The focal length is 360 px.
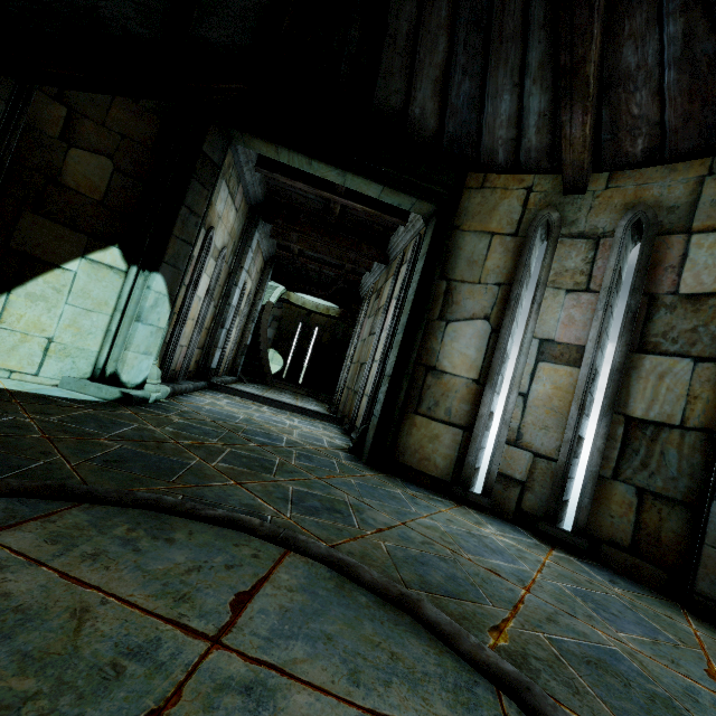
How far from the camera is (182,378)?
6.48 meters

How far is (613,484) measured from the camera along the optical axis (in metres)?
3.45

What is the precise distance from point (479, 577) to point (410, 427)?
231 cm

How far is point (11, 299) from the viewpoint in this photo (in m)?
3.61

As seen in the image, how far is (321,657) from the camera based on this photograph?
4.16 feet

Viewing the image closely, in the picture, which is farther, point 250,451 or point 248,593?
point 250,451

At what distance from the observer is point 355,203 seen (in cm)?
650

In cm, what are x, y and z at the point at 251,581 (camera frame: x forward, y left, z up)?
(157, 47, -98)

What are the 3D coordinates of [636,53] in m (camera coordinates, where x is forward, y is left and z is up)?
(2.88, -2.24, 2.46)

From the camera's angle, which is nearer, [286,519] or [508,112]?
[286,519]

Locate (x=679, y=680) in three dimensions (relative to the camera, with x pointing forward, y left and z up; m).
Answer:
(1.80, -1.62, -1.62)

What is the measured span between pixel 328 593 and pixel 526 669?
901 millimetres

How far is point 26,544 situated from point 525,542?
3.62 metres

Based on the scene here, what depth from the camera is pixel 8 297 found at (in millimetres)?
3588

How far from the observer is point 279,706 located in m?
1.04

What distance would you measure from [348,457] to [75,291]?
372 centimetres

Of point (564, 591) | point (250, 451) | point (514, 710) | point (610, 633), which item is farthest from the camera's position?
point (250, 451)

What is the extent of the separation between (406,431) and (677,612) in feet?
9.06

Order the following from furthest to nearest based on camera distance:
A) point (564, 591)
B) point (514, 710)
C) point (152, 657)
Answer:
point (564, 591), point (514, 710), point (152, 657)

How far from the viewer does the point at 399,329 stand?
503cm

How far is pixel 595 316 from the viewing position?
12.7 feet

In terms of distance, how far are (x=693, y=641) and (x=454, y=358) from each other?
3007mm

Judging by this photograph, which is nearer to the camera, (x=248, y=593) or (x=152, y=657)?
(x=152, y=657)
